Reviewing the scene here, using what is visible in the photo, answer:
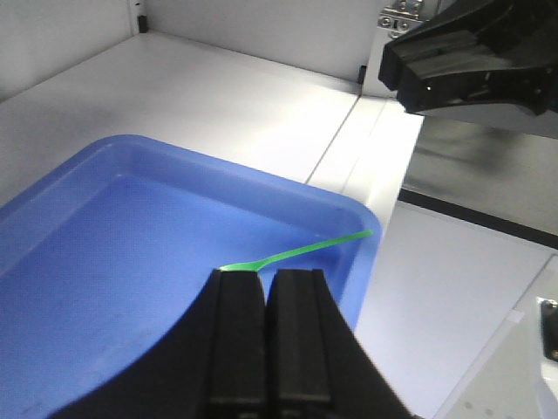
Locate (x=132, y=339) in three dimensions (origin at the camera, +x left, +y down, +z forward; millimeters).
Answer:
(88, 96, 278)

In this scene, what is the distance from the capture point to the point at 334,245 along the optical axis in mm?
344

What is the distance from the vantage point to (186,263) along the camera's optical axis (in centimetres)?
32.8

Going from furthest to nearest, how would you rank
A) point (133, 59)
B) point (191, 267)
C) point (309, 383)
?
point (133, 59) > point (191, 267) > point (309, 383)

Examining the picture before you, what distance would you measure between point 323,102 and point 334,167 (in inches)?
5.50

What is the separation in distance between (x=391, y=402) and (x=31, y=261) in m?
0.321

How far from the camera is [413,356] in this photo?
966 millimetres

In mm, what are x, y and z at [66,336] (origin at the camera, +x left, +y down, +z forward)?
(130, 94, 278)

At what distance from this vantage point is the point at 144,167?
0.392 m

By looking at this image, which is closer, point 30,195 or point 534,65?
point 534,65

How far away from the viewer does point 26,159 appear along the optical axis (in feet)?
1.405

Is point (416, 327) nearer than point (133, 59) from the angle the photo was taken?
No

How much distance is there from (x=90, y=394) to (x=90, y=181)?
1.108 feet

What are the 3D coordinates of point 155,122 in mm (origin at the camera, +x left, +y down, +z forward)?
(131, -77, 495)

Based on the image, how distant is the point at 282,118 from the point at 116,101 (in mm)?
205

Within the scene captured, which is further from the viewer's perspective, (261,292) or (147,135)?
(147,135)

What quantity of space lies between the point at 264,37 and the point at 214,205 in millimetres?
327

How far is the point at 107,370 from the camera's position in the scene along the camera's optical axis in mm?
263

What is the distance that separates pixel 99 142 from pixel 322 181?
21.0cm

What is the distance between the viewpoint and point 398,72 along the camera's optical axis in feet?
0.670

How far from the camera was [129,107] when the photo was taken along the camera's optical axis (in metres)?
0.519

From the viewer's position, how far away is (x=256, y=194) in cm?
36.0

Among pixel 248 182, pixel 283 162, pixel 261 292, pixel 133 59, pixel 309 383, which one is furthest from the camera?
pixel 133 59
